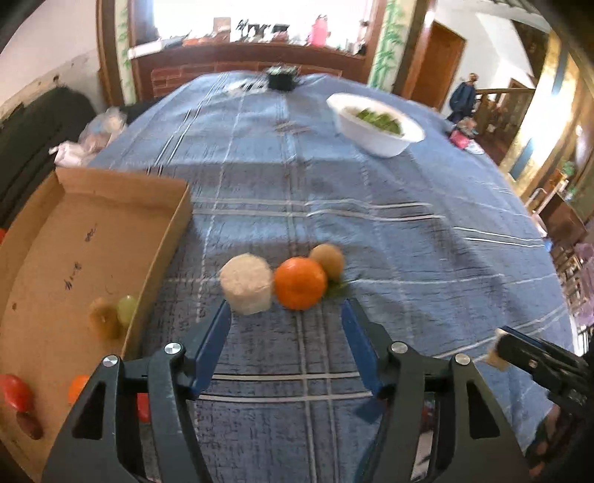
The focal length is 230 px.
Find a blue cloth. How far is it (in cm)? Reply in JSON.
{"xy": [448, 260], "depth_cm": 19.7}
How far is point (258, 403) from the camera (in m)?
0.115
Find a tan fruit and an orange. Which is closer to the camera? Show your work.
Tan fruit: pixel (329, 255), depth ≈ 16.3 cm
Orange: pixel (300, 281), depth ≈ 14.2 cm
Comparison: 14.2 < 16.3
Answer: orange
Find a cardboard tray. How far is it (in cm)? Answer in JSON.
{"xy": [93, 233], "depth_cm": 16.0}
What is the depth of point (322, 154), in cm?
24.7
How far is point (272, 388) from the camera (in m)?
0.122
